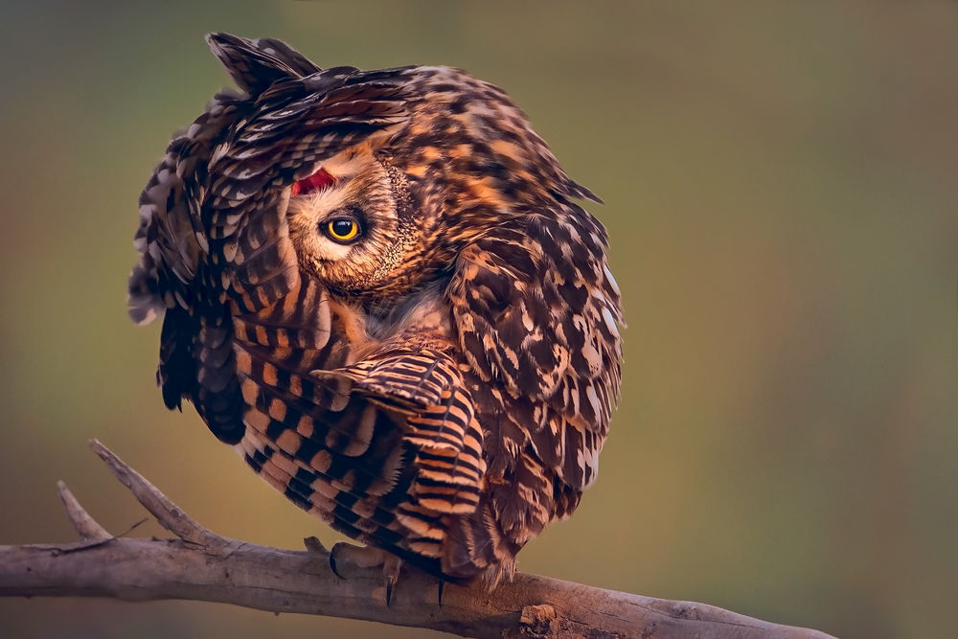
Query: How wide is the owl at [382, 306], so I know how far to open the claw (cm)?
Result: roughly 21.5 cm
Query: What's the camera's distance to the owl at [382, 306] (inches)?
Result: roughly 22.2 in
